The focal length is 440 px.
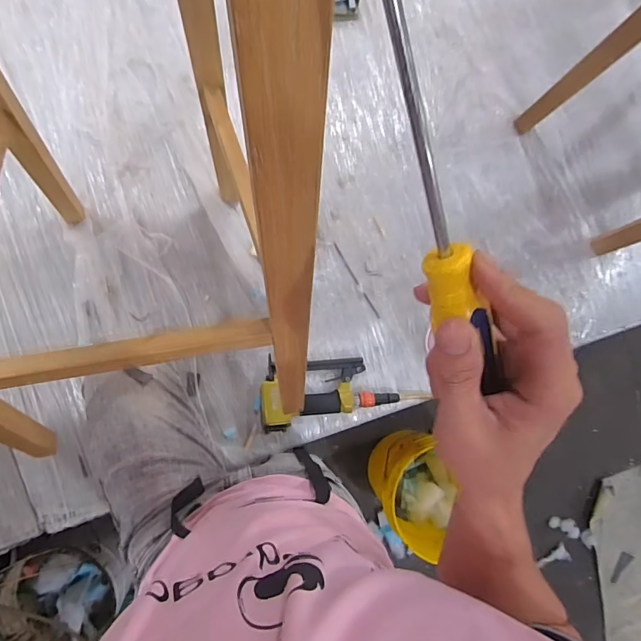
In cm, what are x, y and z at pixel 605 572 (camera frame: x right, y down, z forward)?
(95.8, 86.0, 150.3)

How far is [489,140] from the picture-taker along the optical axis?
3.012 feet

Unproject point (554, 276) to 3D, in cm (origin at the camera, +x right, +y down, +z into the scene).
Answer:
(44.7, -7.9, 91.2)

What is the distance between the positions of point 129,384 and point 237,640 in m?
0.480

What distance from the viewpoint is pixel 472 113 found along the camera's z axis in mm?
909

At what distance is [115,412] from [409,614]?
504 millimetres

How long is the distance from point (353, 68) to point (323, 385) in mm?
581

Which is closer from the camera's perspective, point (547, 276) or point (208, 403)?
point (208, 403)

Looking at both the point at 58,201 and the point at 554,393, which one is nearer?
the point at 554,393

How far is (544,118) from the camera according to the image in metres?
0.916

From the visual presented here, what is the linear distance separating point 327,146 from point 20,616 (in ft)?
4.254

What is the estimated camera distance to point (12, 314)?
30.12 inches

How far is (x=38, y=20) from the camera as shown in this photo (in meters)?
0.813

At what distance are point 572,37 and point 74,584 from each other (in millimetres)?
1678

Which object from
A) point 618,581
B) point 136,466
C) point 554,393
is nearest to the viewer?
point 554,393

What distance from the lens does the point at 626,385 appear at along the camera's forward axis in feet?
5.215

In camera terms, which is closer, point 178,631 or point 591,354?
point 178,631

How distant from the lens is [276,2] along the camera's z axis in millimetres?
188

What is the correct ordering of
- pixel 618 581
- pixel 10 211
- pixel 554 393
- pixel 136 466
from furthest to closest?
pixel 618 581 > pixel 10 211 > pixel 136 466 > pixel 554 393

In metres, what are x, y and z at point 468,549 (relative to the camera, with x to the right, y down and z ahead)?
(0.109, 0.172, 0.324)

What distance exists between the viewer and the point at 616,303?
3.058 ft

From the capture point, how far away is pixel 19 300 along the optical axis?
768mm

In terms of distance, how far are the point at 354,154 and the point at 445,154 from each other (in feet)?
0.542
